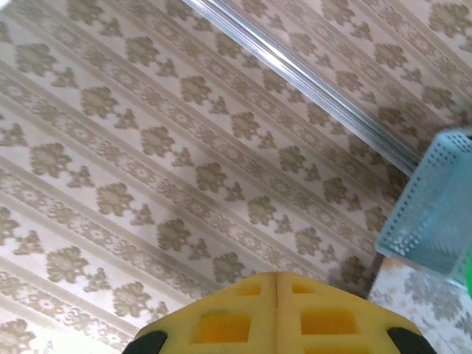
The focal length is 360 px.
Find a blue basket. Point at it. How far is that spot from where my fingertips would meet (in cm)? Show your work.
Where the fingertips would meet: at (276, 289), depth ~ 9.3 cm
Blue basket: at (430, 227), depth ~ 72.9 cm
Forward = object depth - fingertip depth = 72.9 - 9.3 = 63.6 cm
Right of the fingertips ~ 32.8 cm
Down from the fingertips ~ 11.6 cm
Straight-line distance = sqrt(forward**2 + right**2 + down**2) = sqrt(63.6**2 + 32.8**2 + 11.6**2) = 72.5 cm
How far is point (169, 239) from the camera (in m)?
0.713
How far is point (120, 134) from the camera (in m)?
0.706
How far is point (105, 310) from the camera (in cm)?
65.5
